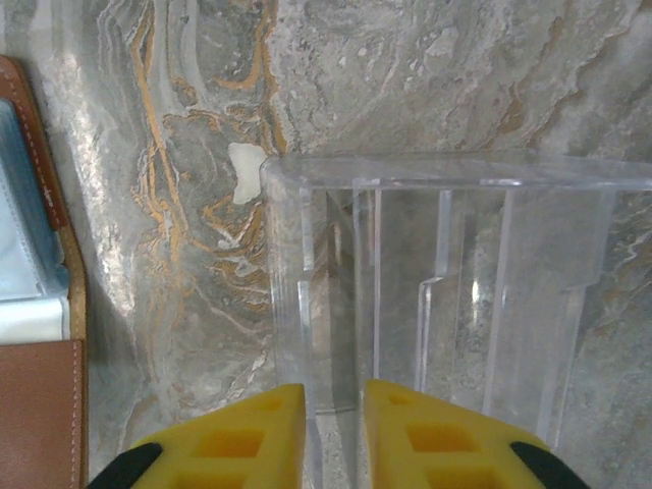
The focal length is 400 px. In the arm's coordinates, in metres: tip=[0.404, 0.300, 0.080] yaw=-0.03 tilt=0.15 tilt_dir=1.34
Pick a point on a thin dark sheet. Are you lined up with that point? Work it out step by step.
Thin dark sheet: pixel (341, 306)
Spot straight below the gripper: (325, 290)
Error right in the picture ~ 0.006 m
Error up in the picture ~ -0.007 m
Picture right, in the arm's axes = (cos(yaw), sin(yaw)) = (cos(-0.03), sin(-0.03)) = (1.000, -0.030)
Picture up, in the arm's axes = (-sin(yaw), cos(yaw)) = (0.030, 1.000)
Move = error right * picture right + error up * picture up = 0.006 * (1.000, -0.030) + (-0.007) * (0.030, 1.000) = (0.006, -0.007) m
Target = tip + move = (0.404, 0.300) + (0.006, -0.007) = (0.410, 0.293) m
Distance to move = sqrt(0.006**2 + (-0.007)**2) = 0.009 m
Lined up (within 0.02 m)? 0.009 < 0.02, so yes
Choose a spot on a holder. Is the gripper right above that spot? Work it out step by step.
Holder: pixel (31, 266)
Spot straight below the gripper: (325, 290)
Error right in the picture ~ -0.101 m
Error up in the picture ~ 0.017 m
Picture right, in the arm's axes = (cos(yaw), sin(yaw)) = (cos(-0.03), sin(-0.03)) = (1.000, -0.030)
Picture up, in the arm's axes = (-sin(yaw), cos(yaw)) = (0.030, 1.000)
Move = error right * picture right + error up * picture up = -0.101 * (1.000, -0.030) + 0.017 * (0.030, 1.000) = (-0.100, 0.020) m
Target = tip + move = (0.404, 0.300) + (-0.100, 0.020) = (0.304, 0.320) m
Distance to move = sqrt((-0.100)**2 + 0.020**2) = 0.102 m
Lined up (within 0.02 m)? 0.102 >= 0.02, so no
